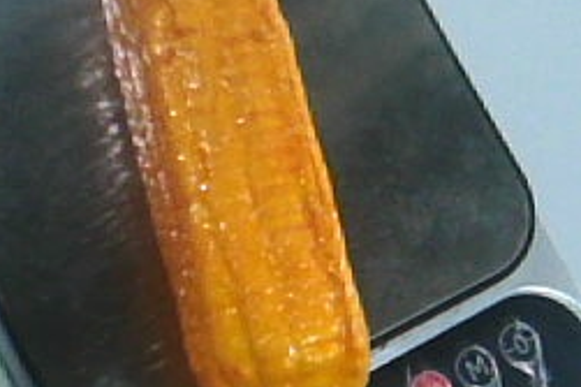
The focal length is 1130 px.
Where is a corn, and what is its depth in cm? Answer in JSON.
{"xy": [234, 172], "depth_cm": 23.5}
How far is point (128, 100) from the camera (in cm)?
25.8
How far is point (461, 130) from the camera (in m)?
0.293
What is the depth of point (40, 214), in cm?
26.3
